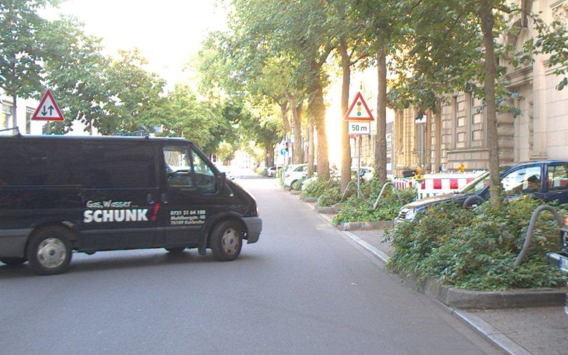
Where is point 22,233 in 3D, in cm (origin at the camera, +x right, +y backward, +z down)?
(-371, -1226, 75)

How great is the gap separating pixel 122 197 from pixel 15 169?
5.52ft

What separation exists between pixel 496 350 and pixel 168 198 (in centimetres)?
703

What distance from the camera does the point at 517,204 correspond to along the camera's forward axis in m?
12.6

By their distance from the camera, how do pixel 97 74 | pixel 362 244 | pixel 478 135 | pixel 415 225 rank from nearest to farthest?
1. pixel 415 225
2. pixel 362 244
3. pixel 97 74
4. pixel 478 135

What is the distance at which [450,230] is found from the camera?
12.6m

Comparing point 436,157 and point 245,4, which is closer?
point 245,4

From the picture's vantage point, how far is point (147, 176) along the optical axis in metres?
13.3

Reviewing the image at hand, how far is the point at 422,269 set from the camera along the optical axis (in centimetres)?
1118

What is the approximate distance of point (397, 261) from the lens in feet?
42.5

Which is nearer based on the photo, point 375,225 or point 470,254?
point 470,254

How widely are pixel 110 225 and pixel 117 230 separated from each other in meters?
0.15

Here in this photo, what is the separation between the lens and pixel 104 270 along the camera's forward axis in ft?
43.4

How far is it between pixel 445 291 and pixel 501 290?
0.72m

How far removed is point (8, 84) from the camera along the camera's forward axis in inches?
767

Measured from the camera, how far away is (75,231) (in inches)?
509

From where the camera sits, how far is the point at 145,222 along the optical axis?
13.2m

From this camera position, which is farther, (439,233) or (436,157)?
(436,157)

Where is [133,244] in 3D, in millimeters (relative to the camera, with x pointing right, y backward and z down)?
(-2309, -13230, 977)

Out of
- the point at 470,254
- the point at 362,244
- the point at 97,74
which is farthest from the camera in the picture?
the point at 97,74

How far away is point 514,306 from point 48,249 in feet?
22.1

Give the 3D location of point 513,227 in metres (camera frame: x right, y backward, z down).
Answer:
(2.78, -10.42, 0.58)

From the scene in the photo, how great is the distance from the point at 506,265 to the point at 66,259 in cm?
635
